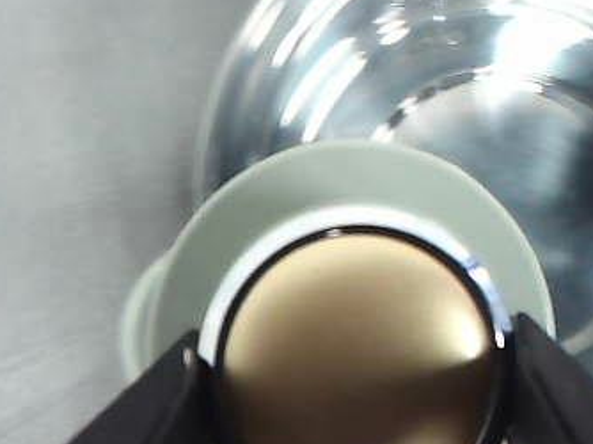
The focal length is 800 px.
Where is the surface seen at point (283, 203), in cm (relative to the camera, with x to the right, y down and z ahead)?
(-0.2, -0.3, 12.8)

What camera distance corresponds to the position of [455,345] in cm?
11.1

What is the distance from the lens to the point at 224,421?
0.112 m

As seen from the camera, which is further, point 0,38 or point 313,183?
point 0,38

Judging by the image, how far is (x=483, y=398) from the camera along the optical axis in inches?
4.33

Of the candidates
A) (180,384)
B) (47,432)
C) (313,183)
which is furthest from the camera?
(47,432)

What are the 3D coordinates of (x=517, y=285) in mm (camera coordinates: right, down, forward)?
(37, 11, 132)

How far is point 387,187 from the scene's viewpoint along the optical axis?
0.127 m

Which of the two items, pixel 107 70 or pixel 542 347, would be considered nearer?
pixel 542 347

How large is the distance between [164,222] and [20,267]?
0.245ft

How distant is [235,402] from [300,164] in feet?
0.127

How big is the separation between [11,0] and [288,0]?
219mm

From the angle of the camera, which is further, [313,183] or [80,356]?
[80,356]

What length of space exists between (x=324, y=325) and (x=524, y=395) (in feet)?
0.092

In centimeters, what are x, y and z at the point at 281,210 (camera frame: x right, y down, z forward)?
(-0.2, -0.2, 12.7)

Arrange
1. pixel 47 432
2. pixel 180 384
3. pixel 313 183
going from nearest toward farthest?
1. pixel 180 384
2. pixel 313 183
3. pixel 47 432

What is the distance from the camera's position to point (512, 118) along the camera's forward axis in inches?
13.84

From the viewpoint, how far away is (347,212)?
4.50 inches

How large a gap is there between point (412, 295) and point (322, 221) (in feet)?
0.054

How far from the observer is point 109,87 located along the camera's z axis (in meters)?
0.433

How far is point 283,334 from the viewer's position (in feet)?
0.370

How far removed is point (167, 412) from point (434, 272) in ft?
0.129

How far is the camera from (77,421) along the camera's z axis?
417 millimetres
